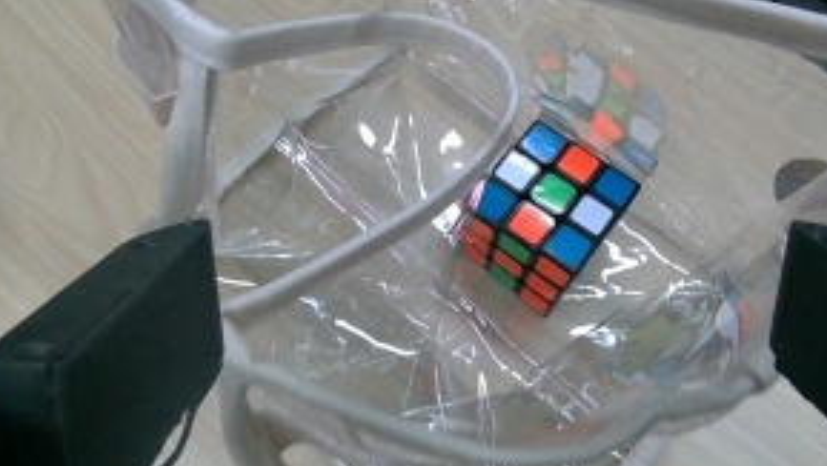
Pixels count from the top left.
the puzzle cube at (553, 198) est. width ... 5 cm
direct distance the bag at (447, 61)–the puzzle cube at (553, 198) ... 15 cm
the bag camera distance ... 38 cm
